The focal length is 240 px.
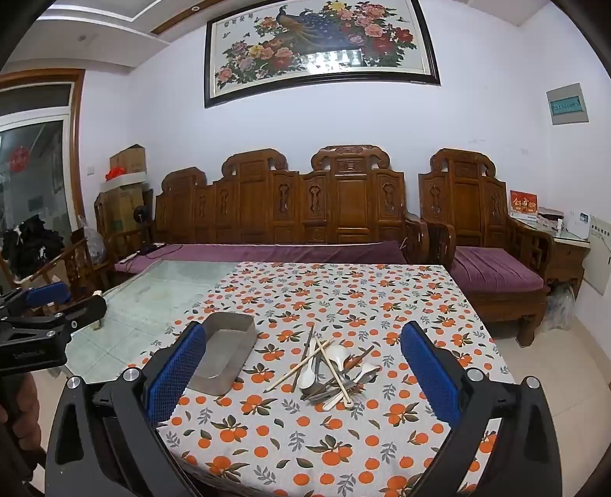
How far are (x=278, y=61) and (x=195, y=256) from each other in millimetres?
1561

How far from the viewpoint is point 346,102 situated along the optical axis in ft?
4.60

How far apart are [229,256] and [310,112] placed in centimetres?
112.5

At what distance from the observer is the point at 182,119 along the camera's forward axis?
1.70m

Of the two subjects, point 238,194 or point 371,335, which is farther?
point 238,194

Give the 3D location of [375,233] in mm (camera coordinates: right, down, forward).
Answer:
(451, -101, 1485)

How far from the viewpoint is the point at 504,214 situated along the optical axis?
122.1cm

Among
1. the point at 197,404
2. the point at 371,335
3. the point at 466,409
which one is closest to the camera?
the point at 466,409

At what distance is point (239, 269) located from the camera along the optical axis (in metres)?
0.94

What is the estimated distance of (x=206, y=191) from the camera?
178.0 cm

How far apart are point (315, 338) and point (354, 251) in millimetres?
911

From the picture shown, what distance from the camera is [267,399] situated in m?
0.36

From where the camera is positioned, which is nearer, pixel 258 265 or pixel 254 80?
pixel 258 265

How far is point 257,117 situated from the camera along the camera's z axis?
1569 mm

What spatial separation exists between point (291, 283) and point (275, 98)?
1412 millimetres

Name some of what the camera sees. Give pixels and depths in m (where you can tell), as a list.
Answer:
- orange-print tablecloth (305, 434): 0.286 m
- glass-topped table (150, 299)
- empty rectangular metal tray (222, 354): 0.470 m

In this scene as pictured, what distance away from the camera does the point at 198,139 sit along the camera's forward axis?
172.1cm

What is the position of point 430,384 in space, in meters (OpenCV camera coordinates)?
(0.049, 0.052, 0.073)
